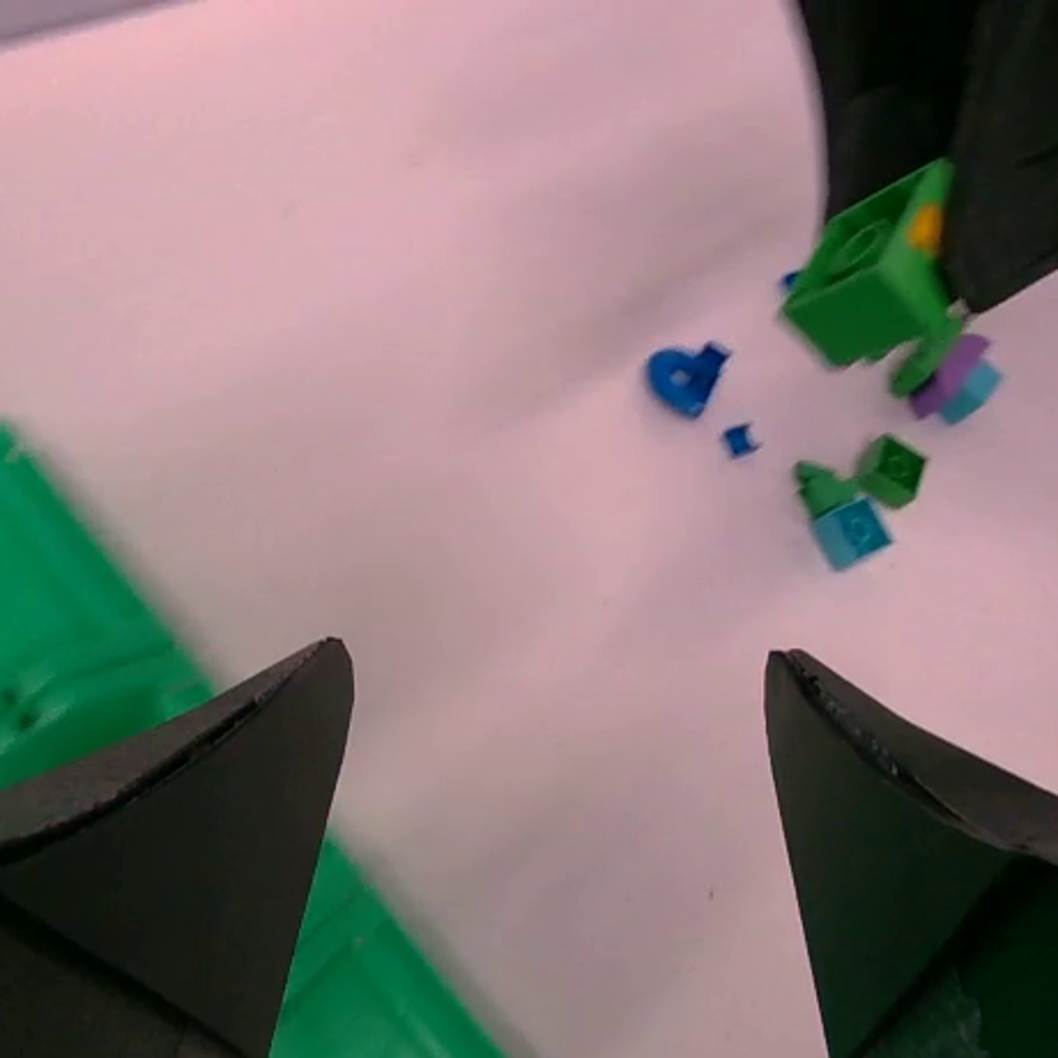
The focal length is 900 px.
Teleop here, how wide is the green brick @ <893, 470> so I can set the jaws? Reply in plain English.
The real-world width of the green brick @ <893, 470> is close to 0.038 m.
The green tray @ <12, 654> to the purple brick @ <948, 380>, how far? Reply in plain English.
The green tray @ <12, 654> and the purple brick @ <948, 380> sit about 0.519 m from each other.
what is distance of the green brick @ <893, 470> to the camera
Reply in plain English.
The green brick @ <893, 470> sits 0.529 m from the camera.
